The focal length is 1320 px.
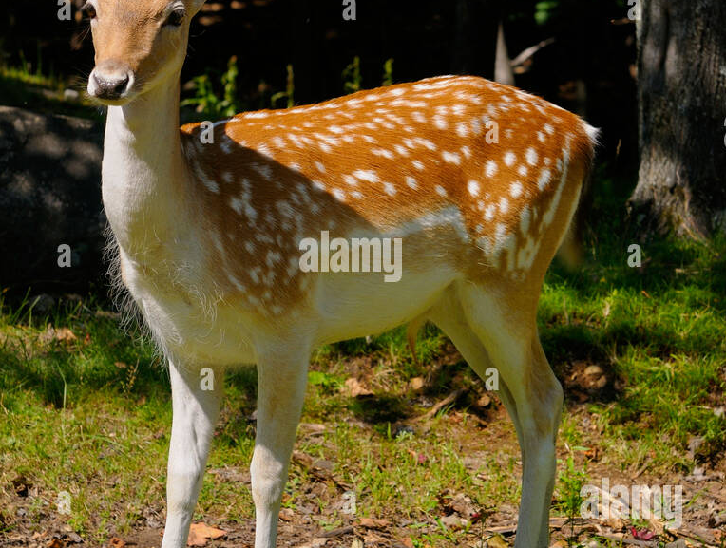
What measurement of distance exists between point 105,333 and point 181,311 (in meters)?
3.22

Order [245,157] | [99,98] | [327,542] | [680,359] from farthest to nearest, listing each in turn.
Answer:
1. [680,359]
2. [327,542]
3. [245,157]
4. [99,98]

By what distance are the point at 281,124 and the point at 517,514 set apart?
7.76 feet

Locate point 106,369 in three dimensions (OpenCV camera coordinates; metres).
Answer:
(-1.47, 0.55, 7.59)

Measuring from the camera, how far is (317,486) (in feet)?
23.1

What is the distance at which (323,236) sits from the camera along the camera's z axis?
5186mm

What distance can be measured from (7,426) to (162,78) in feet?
10.1

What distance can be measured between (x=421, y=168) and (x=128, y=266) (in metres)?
1.32

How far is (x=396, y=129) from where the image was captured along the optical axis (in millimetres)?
5617

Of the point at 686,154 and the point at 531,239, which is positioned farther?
the point at 686,154

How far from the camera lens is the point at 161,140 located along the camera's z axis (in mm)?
4735

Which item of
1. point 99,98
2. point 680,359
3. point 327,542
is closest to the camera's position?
point 99,98

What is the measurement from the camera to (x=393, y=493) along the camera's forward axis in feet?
22.8

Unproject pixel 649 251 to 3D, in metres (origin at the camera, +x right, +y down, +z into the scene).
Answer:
(1.88, -0.15, 8.70)

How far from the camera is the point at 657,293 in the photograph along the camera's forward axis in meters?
8.23

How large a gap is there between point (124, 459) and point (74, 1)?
8178 mm

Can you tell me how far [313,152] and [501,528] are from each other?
237 cm

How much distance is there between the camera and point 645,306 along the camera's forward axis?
26.6 ft

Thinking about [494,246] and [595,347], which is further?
[595,347]

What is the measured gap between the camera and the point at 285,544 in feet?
21.3

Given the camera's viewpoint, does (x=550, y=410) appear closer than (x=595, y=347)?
Yes

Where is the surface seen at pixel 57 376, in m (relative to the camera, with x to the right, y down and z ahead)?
(-1.72, 0.58, 7.45)

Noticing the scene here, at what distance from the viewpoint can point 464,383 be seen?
7842mm
